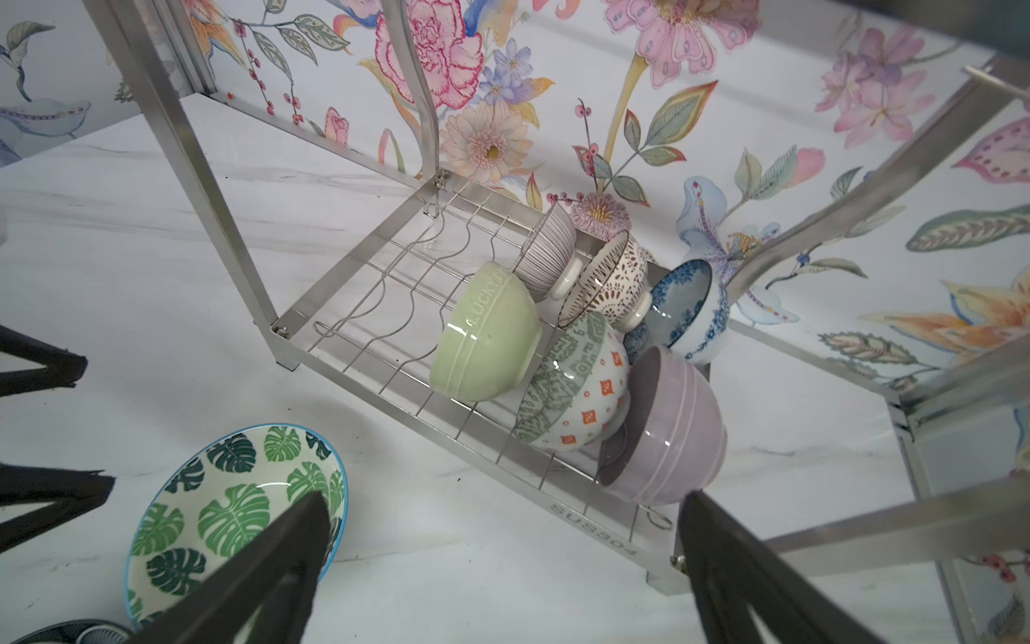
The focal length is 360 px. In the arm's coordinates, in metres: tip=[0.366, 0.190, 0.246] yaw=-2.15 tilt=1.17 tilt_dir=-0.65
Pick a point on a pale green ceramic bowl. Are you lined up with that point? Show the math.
Pale green ceramic bowl: at (491, 334)
Spot straight below the gripper: (449, 589)
Gap right in the image ≈ 0.013 m
Gap up in the image ≈ 0.130 m
Image right, in the arm's axes = (cos(yaw), sin(yaw)) = (cos(-2.15), sin(-2.15)) = (-0.547, -0.837)
Image up, in the arm's axes = (-sin(yaw), cos(yaw)) = (0.837, -0.547)
Move = gap right × image right + gap up × image up = 0.013 × (-0.547, -0.837) + 0.130 × (0.837, -0.547) = (0.102, -0.082) m
New position = tip + move = (0.366, 0.190) + (0.102, -0.082) = (0.468, 0.108) m
Length of the move = √(0.102² + (-0.082)²) = 0.131 m
Lined up (within 0.02 m)? 0.131 ≥ 0.02, so no
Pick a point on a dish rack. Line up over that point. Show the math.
Dish rack: at (362, 325)
Spot straight below the gripper: (449, 589)
Gap right in the image ≈ -0.112 m
Gap up in the image ≈ 0.220 m
Image right, in the arm's axes = (cos(yaw), sin(yaw)) = (cos(-2.15), sin(-2.15)) = (-0.547, -0.837)
Image up, in the arm's axes = (-sin(yaw), cos(yaw)) = (0.837, -0.547)
Move = gap right × image right + gap up × image up = -0.112 × (-0.547, -0.837) + 0.220 × (0.837, -0.547) = (0.245, -0.027) m
New position = tip + move = (0.366, 0.190) + (0.245, -0.027) = (0.611, 0.163) m
Length of the move = √(0.245² + (-0.027)²) = 0.246 m
Lined up before the move (within 0.02 m)? 0.246 ≥ 0.02, so no
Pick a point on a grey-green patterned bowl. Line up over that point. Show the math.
Grey-green patterned bowl: at (259, 468)
Spot straight below the gripper: (449, 589)
Gap right in the image ≈ -0.153 m
Gap up in the image ≈ 0.070 m
Image right, in the arm's axes = (cos(yaw), sin(yaw)) = (cos(-2.15), sin(-2.15)) = (-0.547, -0.837)
Image up, in the arm's axes = (-sin(yaw), cos(yaw)) = (0.837, -0.547)
Move = gap right × image right + gap up × image up = -0.153 × (-0.547, -0.837) + 0.070 × (0.837, -0.547) = (0.142, 0.090) m
New position = tip + move = (0.366, 0.190) + (0.142, 0.090) = (0.508, 0.280) m
Length of the move = √(0.142² + 0.090²) = 0.168 m
Lined up before the move (within 0.02 m)? 0.168 ≥ 0.02, so no
